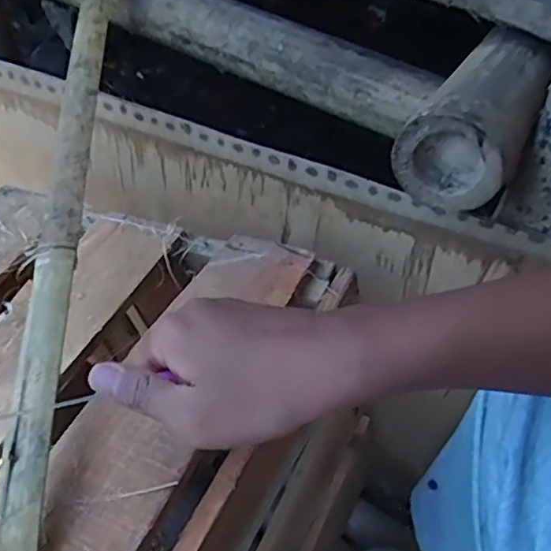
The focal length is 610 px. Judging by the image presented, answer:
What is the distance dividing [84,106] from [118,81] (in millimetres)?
822

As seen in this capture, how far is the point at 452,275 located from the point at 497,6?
0.680ft

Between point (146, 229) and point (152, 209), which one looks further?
point (152, 209)

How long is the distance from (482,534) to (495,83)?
1.045 ft

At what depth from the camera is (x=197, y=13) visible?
24.69 inches

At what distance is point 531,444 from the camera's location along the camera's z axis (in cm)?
37.8

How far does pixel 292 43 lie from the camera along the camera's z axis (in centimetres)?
59.1

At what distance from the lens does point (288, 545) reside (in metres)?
0.508

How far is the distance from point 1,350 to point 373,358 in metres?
0.300

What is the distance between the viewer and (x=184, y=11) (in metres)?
0.629

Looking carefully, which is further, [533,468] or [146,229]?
[146,229]

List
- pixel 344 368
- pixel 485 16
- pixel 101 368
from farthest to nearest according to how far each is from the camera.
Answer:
pixel 485 16 > pixel 101 368 > pixel 344 368

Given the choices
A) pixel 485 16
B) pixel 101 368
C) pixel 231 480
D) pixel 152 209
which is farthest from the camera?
pixel 152 209

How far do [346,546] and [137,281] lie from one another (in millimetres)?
420

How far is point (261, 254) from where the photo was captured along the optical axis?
48.5cm

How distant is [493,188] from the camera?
40.7 cm

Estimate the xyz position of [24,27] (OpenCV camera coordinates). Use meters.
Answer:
(-0.537, -0.527, 1.316)

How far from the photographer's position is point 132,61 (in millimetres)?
1268

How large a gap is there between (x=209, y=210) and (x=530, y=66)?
0.315 meters

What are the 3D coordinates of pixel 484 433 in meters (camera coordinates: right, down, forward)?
(0.151, 0.115, 0.436)

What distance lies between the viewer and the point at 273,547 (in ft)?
1.554

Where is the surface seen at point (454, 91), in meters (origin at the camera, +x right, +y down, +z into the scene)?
(0.121, -0.125, 0.418)

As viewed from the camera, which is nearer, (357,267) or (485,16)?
(485,16)
